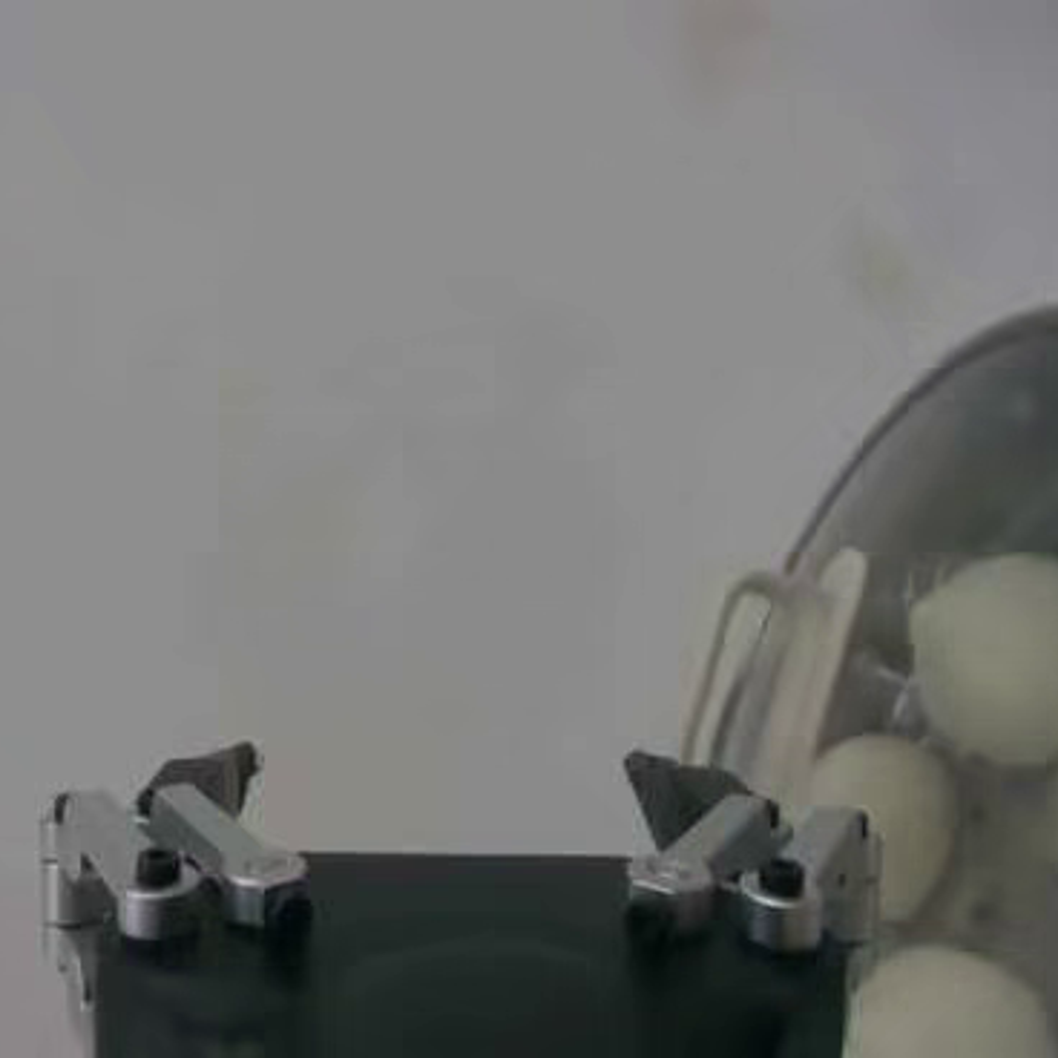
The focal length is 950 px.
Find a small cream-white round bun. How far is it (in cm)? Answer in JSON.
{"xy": [1019, 625], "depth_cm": 35.3}
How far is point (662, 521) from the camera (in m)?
0.679
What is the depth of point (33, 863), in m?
0.645
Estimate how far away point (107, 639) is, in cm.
67.2
